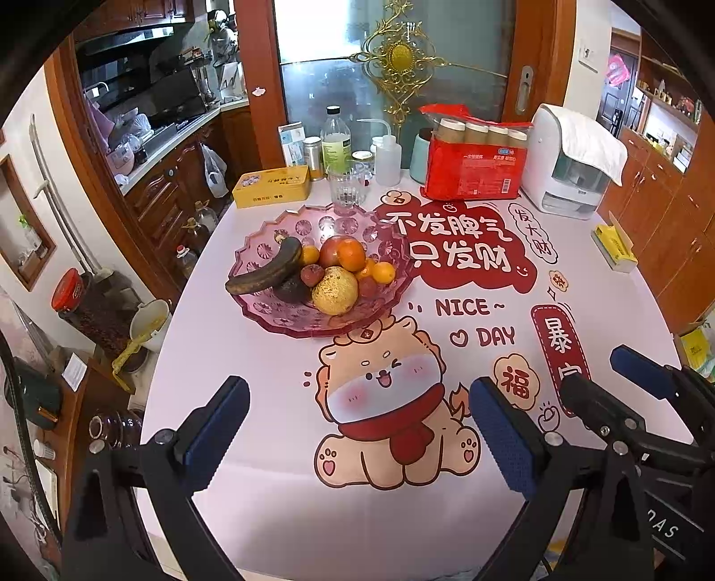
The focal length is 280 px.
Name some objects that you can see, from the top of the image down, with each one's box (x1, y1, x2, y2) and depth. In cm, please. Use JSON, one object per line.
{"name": "red plastic package", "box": [420, 104, 532, 201], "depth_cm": 53.2}
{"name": "green liquid bottle", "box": [320, 105, 351, 173], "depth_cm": 56.0}
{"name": "white plastic squeeze bottle", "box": [375, 135, 402, 186], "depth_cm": 58.0}
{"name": "clear drinking glass", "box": [327, 160, 369, 206], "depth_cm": 57.1}
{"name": "yellow box", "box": [232, 165, 311, 208], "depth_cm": 57.7}
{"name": "pink glass fruit bowl", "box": [229, 204, 414, 338], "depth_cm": 45.0}
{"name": "dark banana", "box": [226, 236, 302, 295], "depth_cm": 36.1}
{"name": "orange fruit", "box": [336, 238, 366, 273], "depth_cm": 37.6}
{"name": "yellow round fruit", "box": [301, 246, 320, 266], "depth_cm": 40.8}
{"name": "orange fruit", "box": [372, 262, 396, 284], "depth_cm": 38.5}
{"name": "yellow round fruit", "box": [312, 266, 358, 316], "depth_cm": 36.6}
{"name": "white bucket", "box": [130, 299, 172, 353], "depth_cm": 114.9}

